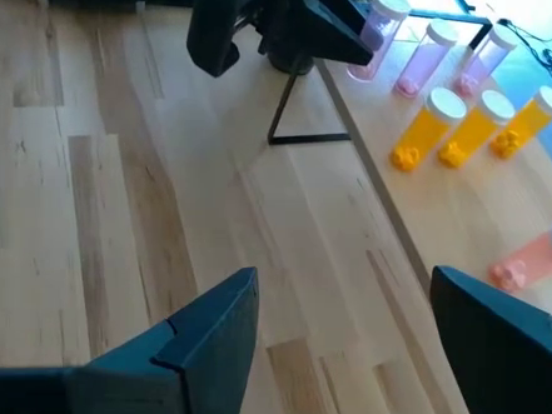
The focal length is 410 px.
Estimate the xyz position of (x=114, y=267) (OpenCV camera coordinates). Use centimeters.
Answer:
(-13.7, 5.2, 36.0)

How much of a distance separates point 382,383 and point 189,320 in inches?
13.24

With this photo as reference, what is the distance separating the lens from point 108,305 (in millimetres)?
341

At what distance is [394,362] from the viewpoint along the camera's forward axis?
373 mm

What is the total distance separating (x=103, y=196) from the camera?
0.392 metres

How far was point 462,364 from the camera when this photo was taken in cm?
8.5

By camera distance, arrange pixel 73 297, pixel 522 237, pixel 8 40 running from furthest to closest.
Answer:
pixel 8 40 > pixel 73 297 > pixel 522 237

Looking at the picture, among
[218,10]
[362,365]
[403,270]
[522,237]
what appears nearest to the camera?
[218,10]

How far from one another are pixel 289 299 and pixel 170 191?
15.7cm

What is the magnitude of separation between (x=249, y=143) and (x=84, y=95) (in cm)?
17.9

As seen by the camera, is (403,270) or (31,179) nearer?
(31,179)

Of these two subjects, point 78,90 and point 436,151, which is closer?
point 436,151

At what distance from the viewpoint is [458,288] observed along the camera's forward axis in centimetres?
8.6

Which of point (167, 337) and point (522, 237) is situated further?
point (522, 237)

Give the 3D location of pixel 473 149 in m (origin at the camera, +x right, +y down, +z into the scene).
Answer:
(0.152, -0.044, 0.299)

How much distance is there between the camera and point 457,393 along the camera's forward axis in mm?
371

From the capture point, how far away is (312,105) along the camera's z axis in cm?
53.0

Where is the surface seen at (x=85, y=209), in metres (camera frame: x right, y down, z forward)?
(-0.170, 0.002, 0.382)

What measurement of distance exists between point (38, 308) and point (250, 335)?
11.65 inches

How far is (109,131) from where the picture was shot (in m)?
0.432

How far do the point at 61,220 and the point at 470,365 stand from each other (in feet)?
1.206

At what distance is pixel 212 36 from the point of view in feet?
0.884

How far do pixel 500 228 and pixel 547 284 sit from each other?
0.051m
